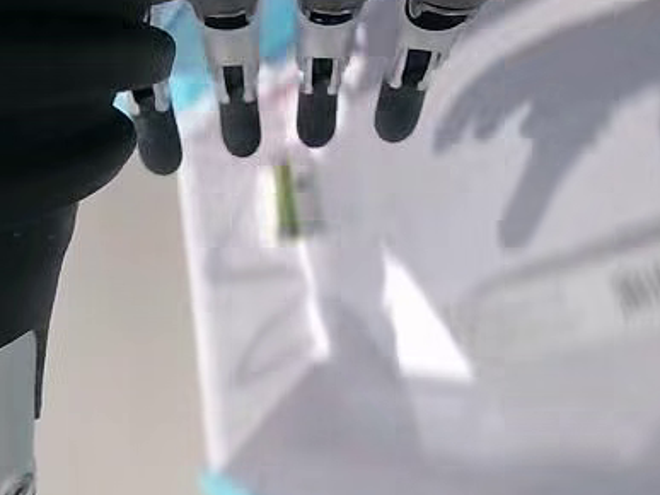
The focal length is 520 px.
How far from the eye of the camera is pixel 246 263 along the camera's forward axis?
17.01 inches

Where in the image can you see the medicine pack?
(628, 289)

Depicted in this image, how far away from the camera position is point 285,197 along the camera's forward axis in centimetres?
44.7

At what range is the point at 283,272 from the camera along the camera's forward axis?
1.473ft

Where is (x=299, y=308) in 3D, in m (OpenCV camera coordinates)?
(-0.027, 0.052, 0.454)

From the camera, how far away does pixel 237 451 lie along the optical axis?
418 mm

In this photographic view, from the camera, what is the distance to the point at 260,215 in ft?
1.442

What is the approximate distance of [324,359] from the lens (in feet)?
1.502

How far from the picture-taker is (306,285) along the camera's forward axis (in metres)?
0.457

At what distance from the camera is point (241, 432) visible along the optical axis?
420 mm
